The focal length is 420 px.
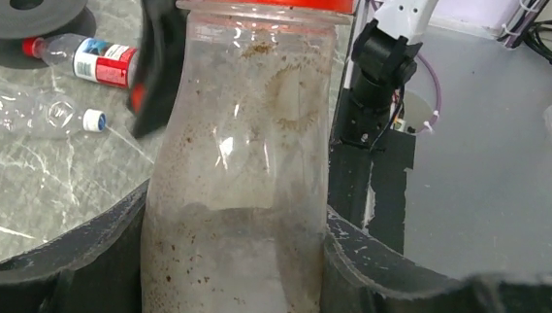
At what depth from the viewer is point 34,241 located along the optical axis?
499mm

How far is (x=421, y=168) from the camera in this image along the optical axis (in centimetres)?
63.3

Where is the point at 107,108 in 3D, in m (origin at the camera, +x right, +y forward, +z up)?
(-0.263, 0.633, 0.075)

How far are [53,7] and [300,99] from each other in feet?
2.393

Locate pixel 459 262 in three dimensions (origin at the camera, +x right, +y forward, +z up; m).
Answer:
(0.232, 0.552, -0.135)

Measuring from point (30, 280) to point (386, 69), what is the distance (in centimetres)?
57.5

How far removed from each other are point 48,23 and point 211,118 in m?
0.686

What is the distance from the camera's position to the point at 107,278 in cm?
8.5

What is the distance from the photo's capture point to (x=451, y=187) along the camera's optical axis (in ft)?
2.032

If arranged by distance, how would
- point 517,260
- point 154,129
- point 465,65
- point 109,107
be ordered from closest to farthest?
point 154,129 → point 517,260 → point 109,107 → point 465,65

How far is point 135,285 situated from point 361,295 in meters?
0.065

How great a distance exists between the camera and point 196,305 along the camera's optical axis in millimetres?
91

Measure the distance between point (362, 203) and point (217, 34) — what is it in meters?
0.526

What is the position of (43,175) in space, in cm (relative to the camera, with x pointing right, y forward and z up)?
(-31.9, 55.3, -2.6)

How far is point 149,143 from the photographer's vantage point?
1.985 ft

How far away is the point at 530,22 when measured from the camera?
80.6 cm

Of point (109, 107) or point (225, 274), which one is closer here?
point (225, 274)

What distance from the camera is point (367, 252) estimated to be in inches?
3.43

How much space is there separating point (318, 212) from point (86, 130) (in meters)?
0.587

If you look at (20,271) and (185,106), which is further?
(185,106)

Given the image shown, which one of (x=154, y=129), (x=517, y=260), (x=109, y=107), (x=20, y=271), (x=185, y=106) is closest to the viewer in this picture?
(x=20, y=271)

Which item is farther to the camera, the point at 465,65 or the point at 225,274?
the point at 465,65

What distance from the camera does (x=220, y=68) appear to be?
0.272ft
